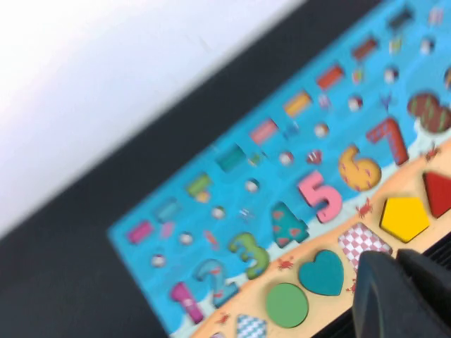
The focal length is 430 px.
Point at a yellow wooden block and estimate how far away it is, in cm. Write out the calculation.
Position in the image: (404, 216)
Edge pixels: (404, 197), (404, 242)
Apparent size = 242 - 197 = 45 px
Actual size ≈ 3.9 cm
Distance = focal length · actual size / apparent size = 430 · 3.9 / 45 = 37.3 cm
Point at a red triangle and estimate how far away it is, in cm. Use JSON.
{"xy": [437, 184], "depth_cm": 37.2}
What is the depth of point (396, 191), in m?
0.379
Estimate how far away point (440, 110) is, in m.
0.393
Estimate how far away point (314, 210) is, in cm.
39.1
